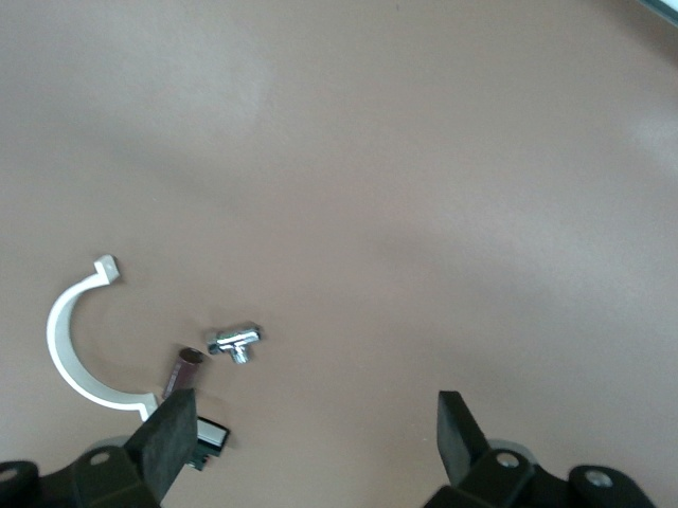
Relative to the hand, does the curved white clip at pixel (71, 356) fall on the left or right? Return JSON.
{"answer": "left"}
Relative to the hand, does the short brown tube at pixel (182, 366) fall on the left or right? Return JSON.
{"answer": "left"}
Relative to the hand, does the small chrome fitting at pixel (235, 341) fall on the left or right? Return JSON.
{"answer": "left"}
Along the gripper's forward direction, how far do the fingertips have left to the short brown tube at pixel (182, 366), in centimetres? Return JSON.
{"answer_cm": 29.0}
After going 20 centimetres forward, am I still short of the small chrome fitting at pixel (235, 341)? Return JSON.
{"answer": true}
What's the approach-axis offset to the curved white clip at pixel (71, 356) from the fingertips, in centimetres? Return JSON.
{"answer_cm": 31.0}
